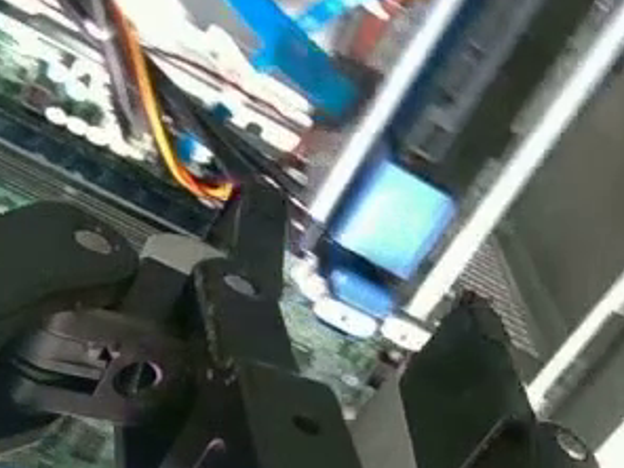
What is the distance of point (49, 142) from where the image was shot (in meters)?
0.352

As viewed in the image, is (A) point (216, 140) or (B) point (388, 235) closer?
(B) point (388, 235)

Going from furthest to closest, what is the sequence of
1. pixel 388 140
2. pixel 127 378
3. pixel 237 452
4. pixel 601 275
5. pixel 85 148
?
pixel 85 148 → pixel 601 275 → pixel 388 140 → pixel 127 378 → pixel 237 452

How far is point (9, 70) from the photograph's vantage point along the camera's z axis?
355 mm

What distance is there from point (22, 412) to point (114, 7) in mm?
219

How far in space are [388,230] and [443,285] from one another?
0.079 ft

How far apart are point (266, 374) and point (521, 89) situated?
0.490 ft

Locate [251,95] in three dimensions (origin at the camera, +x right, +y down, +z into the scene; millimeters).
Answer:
(-22, -49, 308)

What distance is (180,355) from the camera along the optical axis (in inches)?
4.18

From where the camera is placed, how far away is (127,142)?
1.114 ft

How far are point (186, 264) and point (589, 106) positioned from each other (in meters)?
0.284

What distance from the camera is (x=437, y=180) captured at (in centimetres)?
22.7

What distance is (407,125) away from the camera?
224 mm

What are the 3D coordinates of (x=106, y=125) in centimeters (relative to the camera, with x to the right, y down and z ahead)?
(-8.4, -4.4, 34.9)

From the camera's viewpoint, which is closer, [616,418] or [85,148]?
[616,418]

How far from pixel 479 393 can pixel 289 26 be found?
0.089 meters

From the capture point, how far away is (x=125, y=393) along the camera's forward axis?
0.105 m

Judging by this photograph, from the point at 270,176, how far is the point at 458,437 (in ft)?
0.632

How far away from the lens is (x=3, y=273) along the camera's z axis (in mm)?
92

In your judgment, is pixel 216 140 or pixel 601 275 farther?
pixel 216 140

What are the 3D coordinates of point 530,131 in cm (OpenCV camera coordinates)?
(5.6, -2.6, 22.1)

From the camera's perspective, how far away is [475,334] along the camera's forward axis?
144 mm

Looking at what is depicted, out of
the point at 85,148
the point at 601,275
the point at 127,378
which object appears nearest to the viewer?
the point at 127,378
